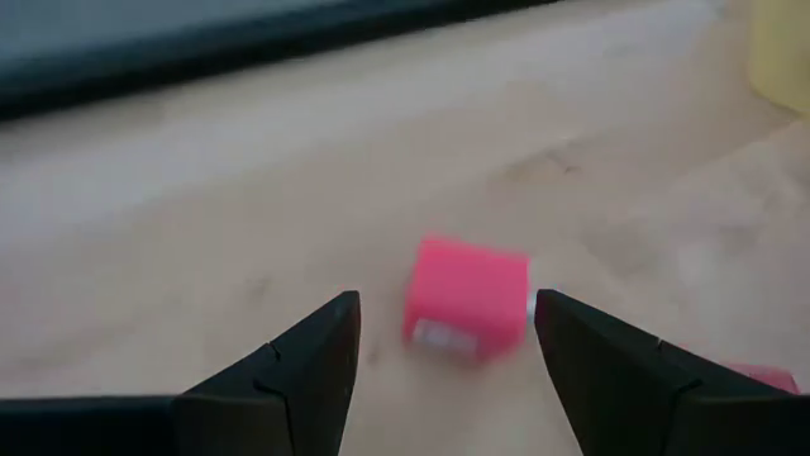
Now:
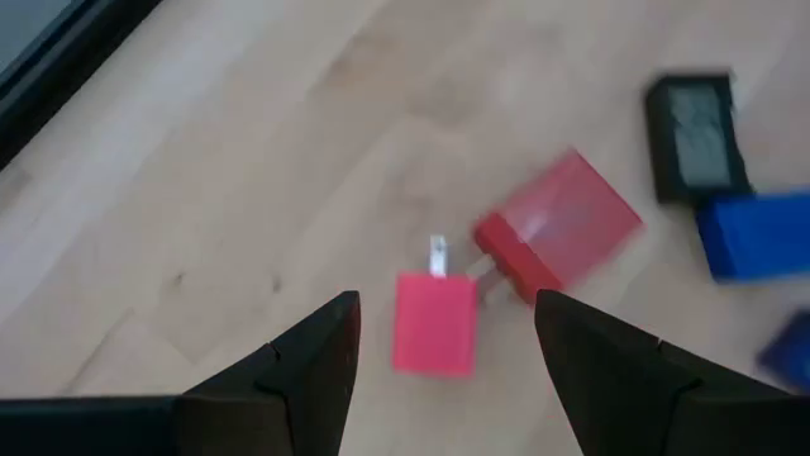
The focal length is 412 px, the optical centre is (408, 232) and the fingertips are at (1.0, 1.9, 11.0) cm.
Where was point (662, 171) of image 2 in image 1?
out of view
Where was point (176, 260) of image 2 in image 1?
[269, 270]
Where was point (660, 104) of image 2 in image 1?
out of view
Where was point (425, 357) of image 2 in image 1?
out of view
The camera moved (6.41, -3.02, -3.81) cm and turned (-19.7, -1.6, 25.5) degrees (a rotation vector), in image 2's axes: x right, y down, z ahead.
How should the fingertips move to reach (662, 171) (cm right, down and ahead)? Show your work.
Match in image 1: out of view, so can't triangulate
Estimated depth ≈ 19.2 cm
Right of the camera ≈ 12.0 cm
Down from the camera ≈ -2.9 cm
From the fingertips = (right, down, depth) - fingertips = (12.0, -2.9, 19.2) - (1.0, 1.9, 11.0) = (11.0, -4.8, 8.2) cm
If I closed now, would that point be between the fingertips? no
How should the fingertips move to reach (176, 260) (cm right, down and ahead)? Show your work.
Match in image 1: (269, 270)
Lens distortion: small
Corrected for the turn = (269, 270) rotated by (19.7, 1.6, -25.5) degrees = (280, 186)
Shift in x = 280 - 176 = 104 px
Pixels from centre = 280 - 408 = -128 px
Depth = (focal length * move right - pixels from centre * move ahead) / shift = (412 * 6.41 - (-128) * (-3.81)) / 104 = (2640.92 - 487.68) / 104 = 2153.24 / 104 = 20.7 cm
Right of the camera = (x - centre x) * depth / focal length = (176 - 408) * 20.7 / 412 = -11.7 cm
Down from the camera = (y - centre y) * depth / focal length = (260 - 232) * 20.7 / 412 = 1.4 cm
From the fingertips = (right, down, depth) - fingertips = (-11.7, 1.4, 20.7) - (1.0, 1.9, 11.0) = (-12.7, -0.5, 9.7) cm
If I closed now, would that point be between the fingertips? no
